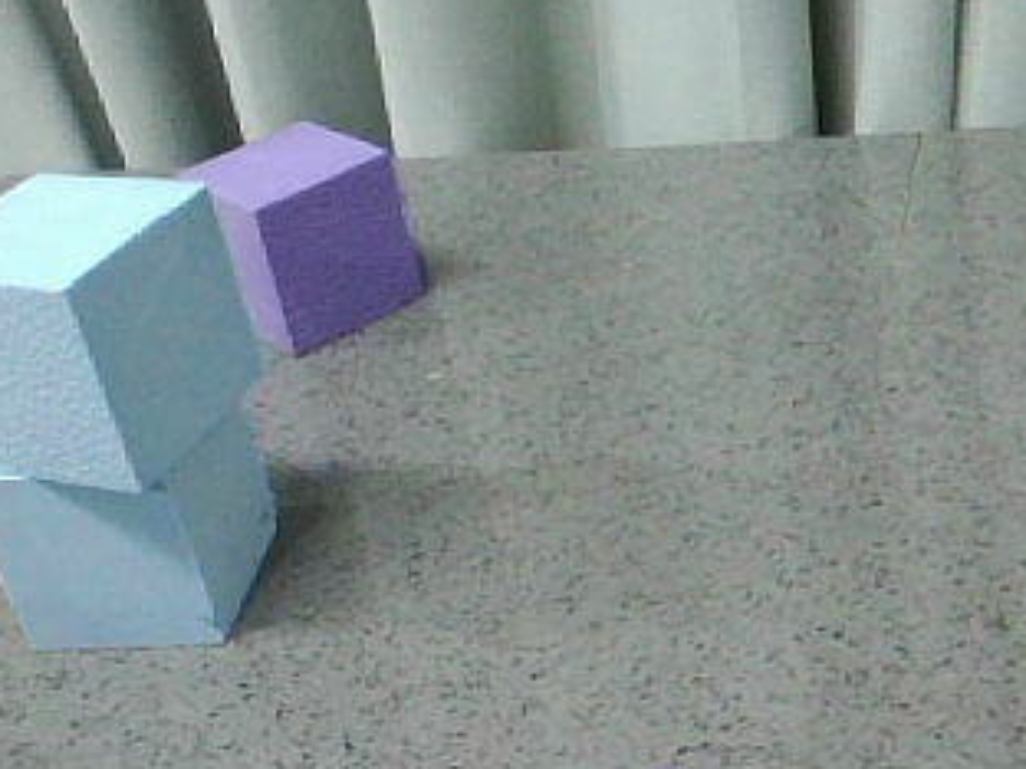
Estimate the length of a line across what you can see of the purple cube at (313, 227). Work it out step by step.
Physical size ≈ 7.9 cm
Endpoints: (273, 135), (358, 327)
Size in pixels = √((358 − 273)² + (327 − 135)²) = 210 px
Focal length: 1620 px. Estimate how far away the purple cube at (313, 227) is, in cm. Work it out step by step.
Depth = focal length × physical size / size in pixels = 1620 × 7.9 / 210 = 60.9 cm
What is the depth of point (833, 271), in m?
0.59
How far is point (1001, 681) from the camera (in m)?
0.40
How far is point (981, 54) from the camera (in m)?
0.66
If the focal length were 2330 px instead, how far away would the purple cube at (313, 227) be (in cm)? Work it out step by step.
Depth = focal length × physical size / size in pixels = 2330 × 7.9 / 210 = 87.7 cm
